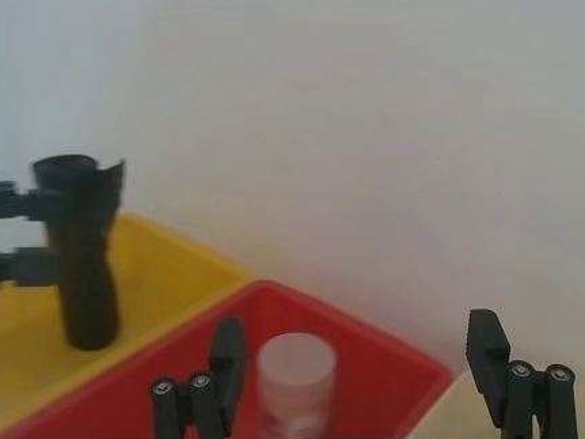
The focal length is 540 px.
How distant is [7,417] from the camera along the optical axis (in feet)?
1.038

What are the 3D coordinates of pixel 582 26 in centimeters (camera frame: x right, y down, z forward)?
(16.4, -10.9, 28.5)

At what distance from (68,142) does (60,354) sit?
34.2cm

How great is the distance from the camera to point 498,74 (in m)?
0.326

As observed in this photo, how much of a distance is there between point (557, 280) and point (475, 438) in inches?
4.65

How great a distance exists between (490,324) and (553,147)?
20.1 centimetres

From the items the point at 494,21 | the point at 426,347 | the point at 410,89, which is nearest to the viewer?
the point at 494,21

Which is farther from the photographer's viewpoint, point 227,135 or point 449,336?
point 227,135

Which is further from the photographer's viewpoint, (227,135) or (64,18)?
(64,18)

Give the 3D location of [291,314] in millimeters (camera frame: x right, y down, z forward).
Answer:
(0, 72, 410)

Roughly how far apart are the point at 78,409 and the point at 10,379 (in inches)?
4.69

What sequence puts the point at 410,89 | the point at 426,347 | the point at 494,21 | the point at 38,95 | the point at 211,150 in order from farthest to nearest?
the point at 38,95 → the point at 211,150 → the point at 426,347 → the point at 410,89 → the point at 494,21

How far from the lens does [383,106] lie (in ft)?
1.277

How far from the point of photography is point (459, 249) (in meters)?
0.388

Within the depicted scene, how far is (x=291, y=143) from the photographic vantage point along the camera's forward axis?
460mm

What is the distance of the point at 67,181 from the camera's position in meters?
0.376

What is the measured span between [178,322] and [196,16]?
0.267 metres

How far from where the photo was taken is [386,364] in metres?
0.371

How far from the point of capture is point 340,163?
43.4 cm

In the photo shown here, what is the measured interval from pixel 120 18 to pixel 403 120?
325 millimetres

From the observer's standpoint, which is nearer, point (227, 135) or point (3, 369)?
point (3, 369)

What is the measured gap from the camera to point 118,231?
0.518m

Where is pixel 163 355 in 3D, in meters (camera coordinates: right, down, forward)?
(-0.086, 0.092, 0.369)
